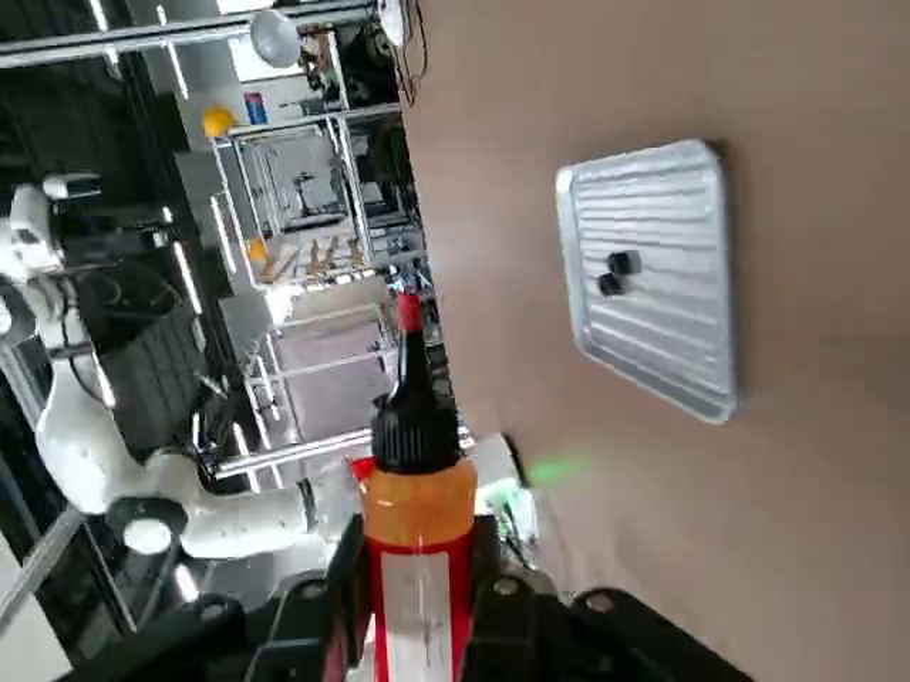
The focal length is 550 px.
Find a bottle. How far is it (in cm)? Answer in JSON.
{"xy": [418, 490], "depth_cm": 12.6}
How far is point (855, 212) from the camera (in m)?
0.266
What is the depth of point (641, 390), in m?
0.518
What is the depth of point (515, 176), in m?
0.729
